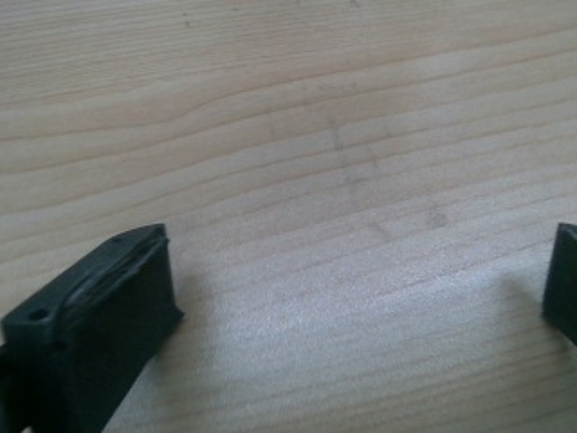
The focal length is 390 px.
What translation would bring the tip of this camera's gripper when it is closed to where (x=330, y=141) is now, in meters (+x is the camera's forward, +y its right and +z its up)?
(0.009, -0.005, 0.031)

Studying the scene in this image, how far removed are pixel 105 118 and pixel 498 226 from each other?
0.125m

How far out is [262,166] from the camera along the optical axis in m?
0.119

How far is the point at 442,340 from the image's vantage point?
0.308 feet

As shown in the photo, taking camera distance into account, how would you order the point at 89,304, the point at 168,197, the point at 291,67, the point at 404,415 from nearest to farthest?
1. the point at 89,304
2. the point at 404,415
3. the point at 168,197
4. the point at 291,67

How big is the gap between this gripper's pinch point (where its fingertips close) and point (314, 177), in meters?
0.022

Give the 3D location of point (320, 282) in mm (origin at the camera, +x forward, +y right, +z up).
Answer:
(102, 8, -17)

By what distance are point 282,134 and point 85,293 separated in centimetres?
7.6

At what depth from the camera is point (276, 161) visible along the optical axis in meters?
0.119

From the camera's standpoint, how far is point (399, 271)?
0.102 m

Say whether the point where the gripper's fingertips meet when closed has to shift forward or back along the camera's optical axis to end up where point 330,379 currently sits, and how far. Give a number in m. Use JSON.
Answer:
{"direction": "back", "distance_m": 0.021}

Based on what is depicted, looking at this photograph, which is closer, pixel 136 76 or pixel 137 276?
pixel 137 276

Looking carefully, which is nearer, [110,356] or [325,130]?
[110,356]

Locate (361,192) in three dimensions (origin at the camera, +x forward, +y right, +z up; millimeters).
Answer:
(113, 21, 7)

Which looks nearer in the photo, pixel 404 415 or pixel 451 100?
pixel 404 415

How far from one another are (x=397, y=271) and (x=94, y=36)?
13.4 cm

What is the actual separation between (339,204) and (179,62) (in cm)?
7.8

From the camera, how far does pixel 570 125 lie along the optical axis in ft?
0.393

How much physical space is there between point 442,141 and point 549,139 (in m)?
0.034

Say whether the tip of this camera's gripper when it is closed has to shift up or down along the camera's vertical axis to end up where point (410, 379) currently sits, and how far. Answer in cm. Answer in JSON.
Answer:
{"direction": "down", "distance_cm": 3.1}

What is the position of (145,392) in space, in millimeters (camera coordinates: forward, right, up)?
(90, -32, -40)

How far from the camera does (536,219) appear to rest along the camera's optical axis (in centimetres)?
10.6

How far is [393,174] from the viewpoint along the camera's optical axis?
0.115 m

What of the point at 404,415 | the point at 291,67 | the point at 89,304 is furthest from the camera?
the point at 291,67

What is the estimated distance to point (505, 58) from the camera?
0.134 m

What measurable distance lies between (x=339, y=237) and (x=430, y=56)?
78 millimetres

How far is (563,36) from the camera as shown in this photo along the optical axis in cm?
13.7
